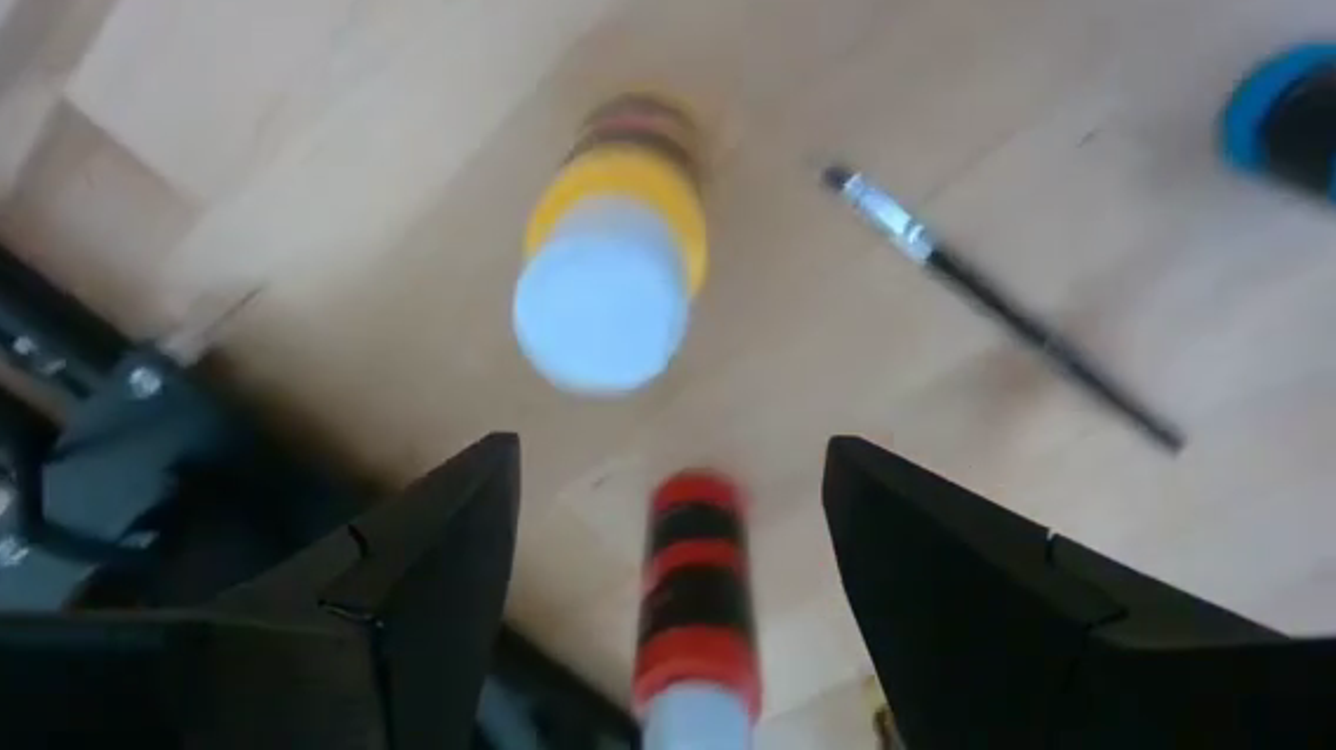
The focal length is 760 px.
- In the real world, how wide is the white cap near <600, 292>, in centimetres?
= 2.6
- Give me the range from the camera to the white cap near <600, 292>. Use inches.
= 4.6
